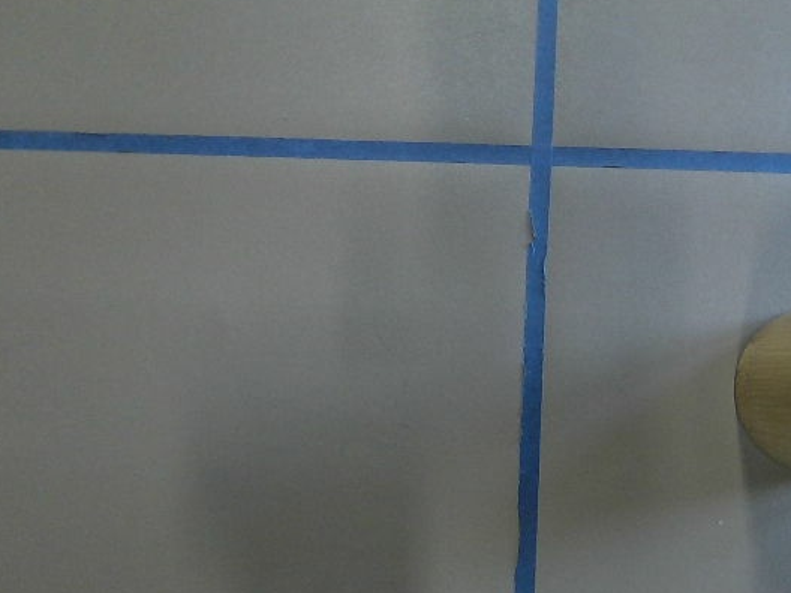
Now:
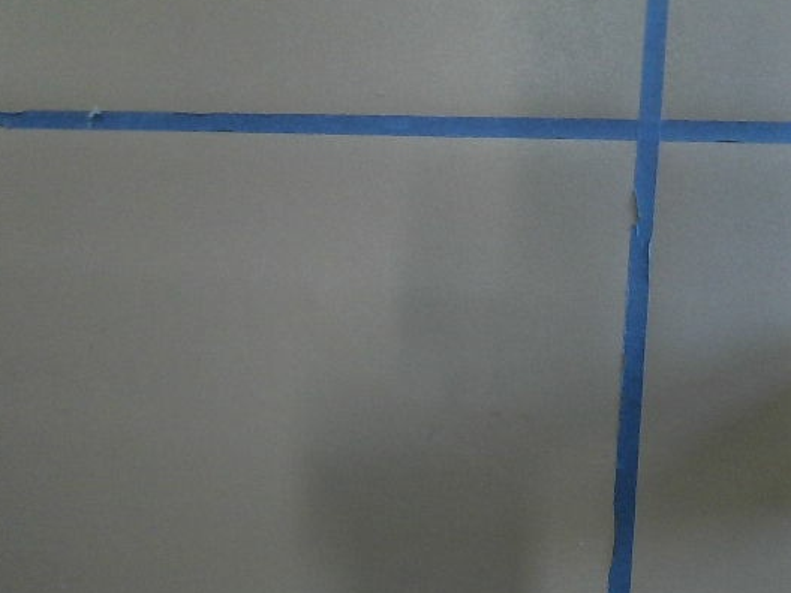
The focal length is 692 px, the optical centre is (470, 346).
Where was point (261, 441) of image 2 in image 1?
[170, 461]
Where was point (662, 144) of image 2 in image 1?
[554, 169]
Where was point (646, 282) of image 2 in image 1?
[542, 297]
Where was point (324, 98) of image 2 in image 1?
[228, 120]
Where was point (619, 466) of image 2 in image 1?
[521, 471]
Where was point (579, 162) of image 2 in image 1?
[477, 185]
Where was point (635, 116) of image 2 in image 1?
[528, 142]
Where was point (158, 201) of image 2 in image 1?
[56, 222]
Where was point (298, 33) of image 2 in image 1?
[201, 56]
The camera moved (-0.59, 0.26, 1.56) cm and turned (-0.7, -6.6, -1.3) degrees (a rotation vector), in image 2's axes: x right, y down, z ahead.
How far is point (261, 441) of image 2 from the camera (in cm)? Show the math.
Match in image 1: (170, 461)
Lens distortion: small
With the camera's turn undone = (170, 461) rotated by (0.7, 6.6, 1.3) degrees = (259, 442)
Parallax in x = 259 - 261 = -2 px, too small to triangulate
Depth by eye ≈ 34.5 cm
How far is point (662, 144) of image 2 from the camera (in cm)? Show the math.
Match in image 1: (554, 169)
Lens distortion: small
With the camera's turn undone = (554, 169) rotated by (0.7, 6.6, 1.3) degrees = (641, 159)
Parallax in x = 641 - 662 = -21 px
Pixels from centre = 641 - 470 = 171 px
Depth = (focal length · move right - pixels from centre · move ahead) / parallax = (692 · (-0.59) - 171 · 1.56) / (-21) = (-408.28 - 266.76) / (-21) = -675.04 / (-21) = 32.1 cm
